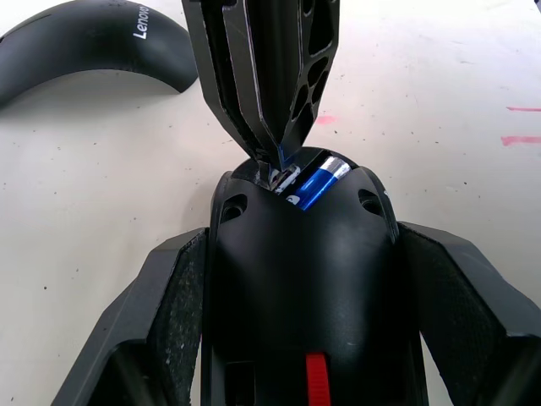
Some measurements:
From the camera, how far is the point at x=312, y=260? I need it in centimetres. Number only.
8.4
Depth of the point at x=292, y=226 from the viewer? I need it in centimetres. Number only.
9.2
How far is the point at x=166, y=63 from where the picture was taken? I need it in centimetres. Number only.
15.7
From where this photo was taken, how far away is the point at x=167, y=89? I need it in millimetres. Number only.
166
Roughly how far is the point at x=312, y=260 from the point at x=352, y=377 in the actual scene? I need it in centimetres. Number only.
2.8
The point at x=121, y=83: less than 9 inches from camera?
yep
